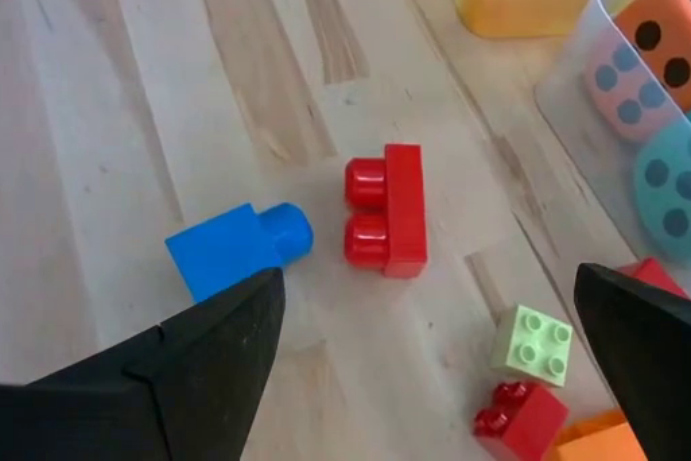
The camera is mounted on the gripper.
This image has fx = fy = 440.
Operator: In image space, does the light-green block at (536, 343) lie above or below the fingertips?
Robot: below
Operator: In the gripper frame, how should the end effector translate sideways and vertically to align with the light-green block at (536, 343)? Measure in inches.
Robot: 2.2 in to the right, then 3.1 in down
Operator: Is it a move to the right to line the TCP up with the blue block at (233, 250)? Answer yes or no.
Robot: no
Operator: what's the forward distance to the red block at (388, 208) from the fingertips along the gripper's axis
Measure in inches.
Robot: 4.1 in
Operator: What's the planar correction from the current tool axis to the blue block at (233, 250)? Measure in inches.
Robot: 3.2 in to the left, then 0.9 in down
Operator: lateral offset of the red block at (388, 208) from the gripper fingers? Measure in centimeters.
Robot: 1.6 cm to the left
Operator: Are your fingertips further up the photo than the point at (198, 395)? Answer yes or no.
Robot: yes
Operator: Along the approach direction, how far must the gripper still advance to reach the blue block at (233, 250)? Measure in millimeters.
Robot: 72 mm
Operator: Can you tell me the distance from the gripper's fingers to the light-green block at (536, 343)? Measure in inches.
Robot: 5.1 in
